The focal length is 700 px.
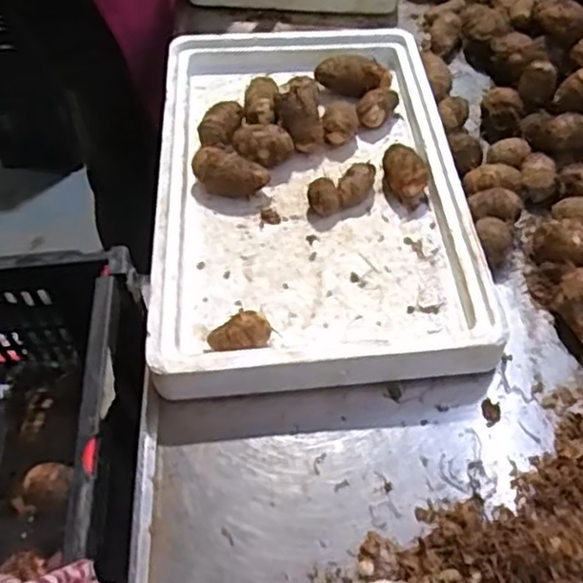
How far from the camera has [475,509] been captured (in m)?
0.541

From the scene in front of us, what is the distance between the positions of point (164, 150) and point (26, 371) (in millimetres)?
289

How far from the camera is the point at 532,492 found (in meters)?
0.547

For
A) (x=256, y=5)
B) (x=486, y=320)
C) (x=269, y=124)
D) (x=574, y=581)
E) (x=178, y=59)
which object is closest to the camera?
(x=574, y=581)

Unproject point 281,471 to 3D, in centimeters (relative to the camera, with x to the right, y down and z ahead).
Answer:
(-0.7, 14.1, 56.6)

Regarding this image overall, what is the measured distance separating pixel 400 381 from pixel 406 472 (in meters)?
0.081

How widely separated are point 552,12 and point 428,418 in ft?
1.648

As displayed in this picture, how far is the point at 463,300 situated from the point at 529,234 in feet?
0.446

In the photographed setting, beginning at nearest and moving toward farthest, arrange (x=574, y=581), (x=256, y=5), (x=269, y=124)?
(x=574, y=581) → (x=269, y=124) → (x=256, y=5)

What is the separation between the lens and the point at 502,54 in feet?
2.769

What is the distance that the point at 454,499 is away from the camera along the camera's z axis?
0.549 meters

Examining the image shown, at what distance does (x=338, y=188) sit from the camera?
2.274 ft

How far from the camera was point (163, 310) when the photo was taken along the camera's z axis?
608 millimetres

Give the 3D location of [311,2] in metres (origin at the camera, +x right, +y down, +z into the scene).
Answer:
(0.029, -0.408, 0.952)

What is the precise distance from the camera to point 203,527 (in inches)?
21.25

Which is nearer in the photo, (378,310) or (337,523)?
(337,523)

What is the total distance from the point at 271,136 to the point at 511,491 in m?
0.412

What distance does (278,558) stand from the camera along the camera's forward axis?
526mm

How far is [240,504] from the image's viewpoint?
1.806ft

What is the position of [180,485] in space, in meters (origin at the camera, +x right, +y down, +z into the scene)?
(-0.085, 0.149, 0.562)

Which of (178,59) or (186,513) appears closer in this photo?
(186,513)

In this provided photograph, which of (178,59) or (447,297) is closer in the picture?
(447,297)

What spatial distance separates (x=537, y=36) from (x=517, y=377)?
427mm
